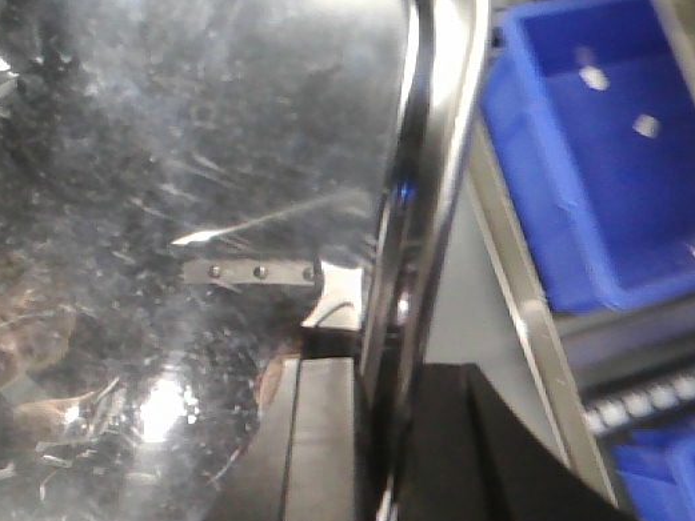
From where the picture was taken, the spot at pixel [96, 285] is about 6.8 in away.
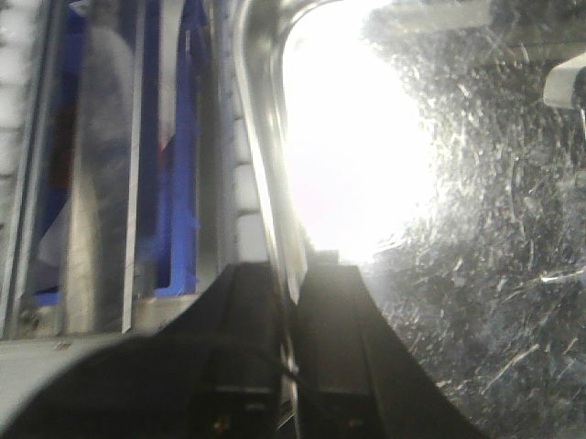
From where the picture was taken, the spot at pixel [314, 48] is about 7.5 in away.
